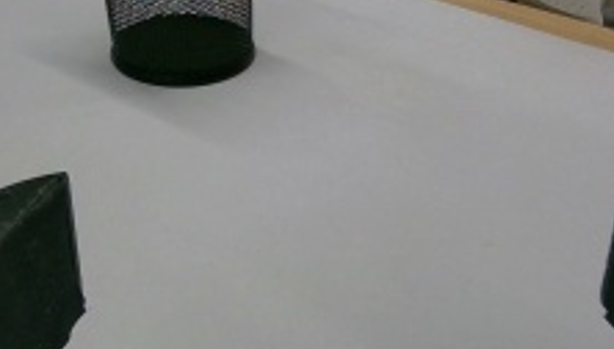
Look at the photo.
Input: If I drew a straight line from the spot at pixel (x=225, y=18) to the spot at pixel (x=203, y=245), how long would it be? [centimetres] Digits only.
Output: 13.6
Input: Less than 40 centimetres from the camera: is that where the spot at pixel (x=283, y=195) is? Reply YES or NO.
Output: YES
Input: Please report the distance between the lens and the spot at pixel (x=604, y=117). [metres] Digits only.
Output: 0.319
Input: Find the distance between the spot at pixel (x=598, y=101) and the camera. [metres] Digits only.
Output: 0.331
